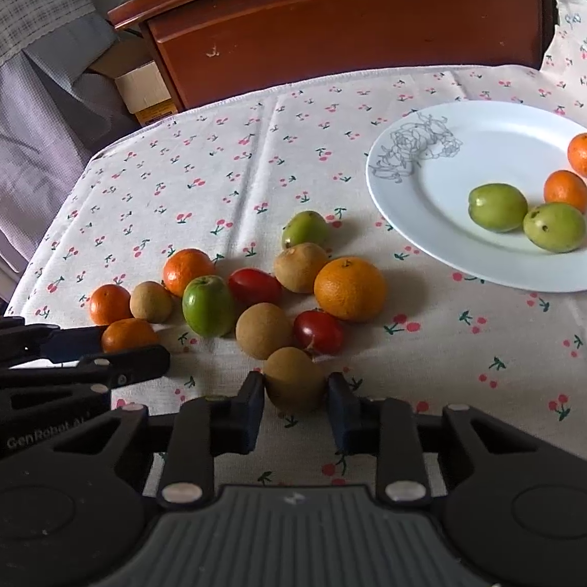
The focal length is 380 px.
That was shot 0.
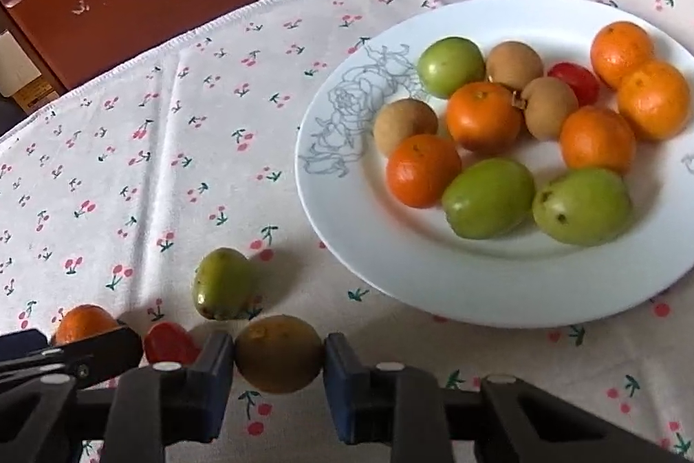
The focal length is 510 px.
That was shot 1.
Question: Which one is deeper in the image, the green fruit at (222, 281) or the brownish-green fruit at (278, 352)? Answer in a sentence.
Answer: The green fruit is the farther one.

